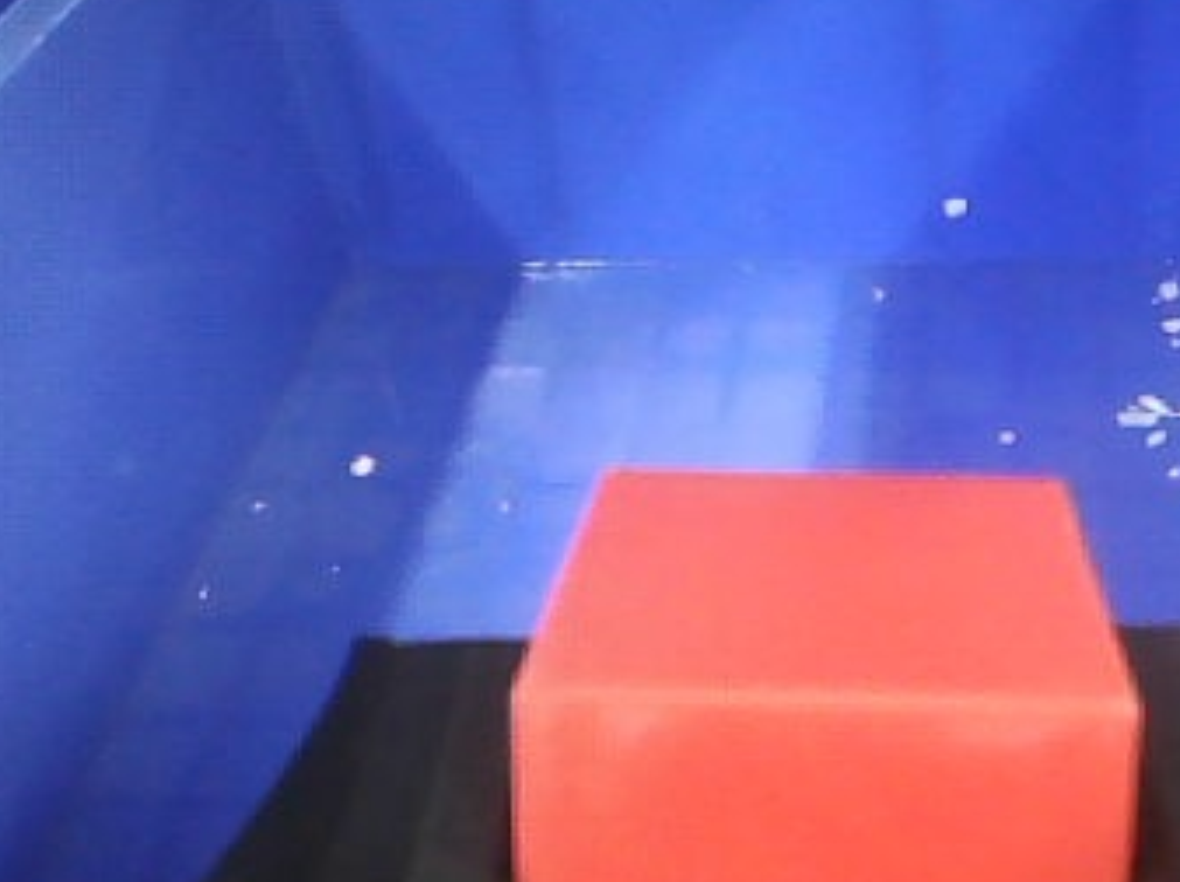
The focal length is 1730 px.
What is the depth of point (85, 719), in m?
0.47
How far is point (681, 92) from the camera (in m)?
0.59
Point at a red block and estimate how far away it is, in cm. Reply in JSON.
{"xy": [828, 813], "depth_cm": 9.5}
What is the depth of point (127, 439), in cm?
48.9
